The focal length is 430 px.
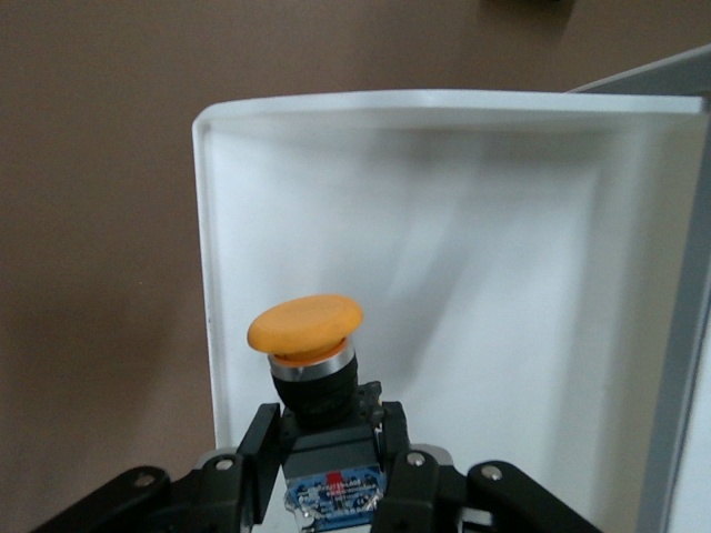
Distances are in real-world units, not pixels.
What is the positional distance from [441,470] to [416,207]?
0.105 metres

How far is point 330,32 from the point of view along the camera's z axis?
36.0 centimetres

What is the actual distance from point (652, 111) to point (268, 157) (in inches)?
5.10

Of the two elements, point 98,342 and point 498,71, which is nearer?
point 498,71

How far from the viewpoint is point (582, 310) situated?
18.7 cm

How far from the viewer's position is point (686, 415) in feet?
0.455

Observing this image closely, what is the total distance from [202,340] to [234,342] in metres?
0.253

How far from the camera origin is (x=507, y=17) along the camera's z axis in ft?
1.214

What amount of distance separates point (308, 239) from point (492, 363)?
0.105m

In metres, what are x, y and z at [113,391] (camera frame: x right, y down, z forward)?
(-0.241, 0.121, 0.420)

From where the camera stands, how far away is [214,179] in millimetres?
166

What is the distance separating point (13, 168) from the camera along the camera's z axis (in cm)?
36.2

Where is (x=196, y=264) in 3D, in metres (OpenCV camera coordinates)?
(-0.150, -0.003, 0.398)

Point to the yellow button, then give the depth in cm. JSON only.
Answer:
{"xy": [306, 333], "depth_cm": 14.0}

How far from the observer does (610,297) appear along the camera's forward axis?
176 millimetres

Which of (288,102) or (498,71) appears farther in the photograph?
(498,71)

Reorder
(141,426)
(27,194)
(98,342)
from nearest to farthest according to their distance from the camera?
(27,194) < (98,342) < (141,426)

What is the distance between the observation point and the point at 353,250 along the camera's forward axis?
0.193 metres
